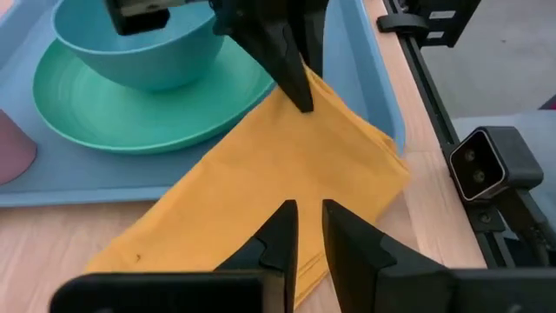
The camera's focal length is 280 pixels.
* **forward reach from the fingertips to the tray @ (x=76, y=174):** 132 mm.
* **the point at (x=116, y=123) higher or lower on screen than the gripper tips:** Higher.
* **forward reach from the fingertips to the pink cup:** 134 mm.
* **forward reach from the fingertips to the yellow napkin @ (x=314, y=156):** 80 mm.
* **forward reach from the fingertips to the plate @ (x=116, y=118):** 180 mm.
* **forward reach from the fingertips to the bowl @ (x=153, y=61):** 130 mm.
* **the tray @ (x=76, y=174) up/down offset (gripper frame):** 41 mm down.
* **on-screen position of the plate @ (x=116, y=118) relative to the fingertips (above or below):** Above.
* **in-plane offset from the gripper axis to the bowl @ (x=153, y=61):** 108 mm to the left; 53 mm up.
